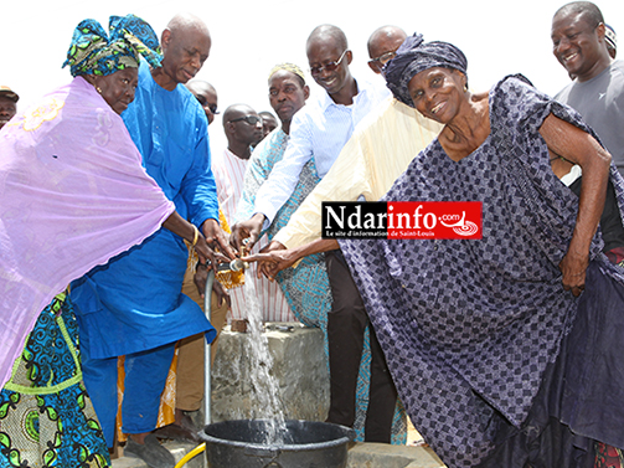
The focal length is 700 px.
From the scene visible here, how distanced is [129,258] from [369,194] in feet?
4.13

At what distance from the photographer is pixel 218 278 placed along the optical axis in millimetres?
3810

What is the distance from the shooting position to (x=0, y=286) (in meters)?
2.66

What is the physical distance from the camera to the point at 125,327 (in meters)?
3.38

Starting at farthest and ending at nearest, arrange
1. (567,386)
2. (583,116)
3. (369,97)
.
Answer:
(369,97), (583,116), (567,386)

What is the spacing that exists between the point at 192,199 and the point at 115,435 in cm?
132

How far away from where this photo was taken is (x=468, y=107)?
281 centimetres

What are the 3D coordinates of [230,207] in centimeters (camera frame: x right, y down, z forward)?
(-61, -20, 527)

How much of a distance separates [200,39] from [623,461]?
281 centimetres

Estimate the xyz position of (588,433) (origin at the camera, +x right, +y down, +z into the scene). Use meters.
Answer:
(1.02, 0.74, 2.53)

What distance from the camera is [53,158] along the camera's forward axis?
286 cm

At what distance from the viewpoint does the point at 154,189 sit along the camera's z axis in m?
3.22

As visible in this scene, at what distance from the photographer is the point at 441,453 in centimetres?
278

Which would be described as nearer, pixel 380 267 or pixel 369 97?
pixel 380 267

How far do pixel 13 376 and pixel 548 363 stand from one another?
2.06 m

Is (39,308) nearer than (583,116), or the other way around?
(39,308)

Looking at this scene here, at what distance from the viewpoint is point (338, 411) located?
3.67 m

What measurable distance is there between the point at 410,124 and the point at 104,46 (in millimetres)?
1638

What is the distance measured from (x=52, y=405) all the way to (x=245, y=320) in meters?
1.74

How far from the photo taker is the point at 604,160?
8.15ft

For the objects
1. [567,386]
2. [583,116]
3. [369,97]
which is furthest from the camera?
[369,97]

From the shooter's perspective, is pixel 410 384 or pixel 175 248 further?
pixel 175 248

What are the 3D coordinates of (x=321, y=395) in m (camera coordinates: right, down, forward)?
(0.06, 1.02, 4.41)
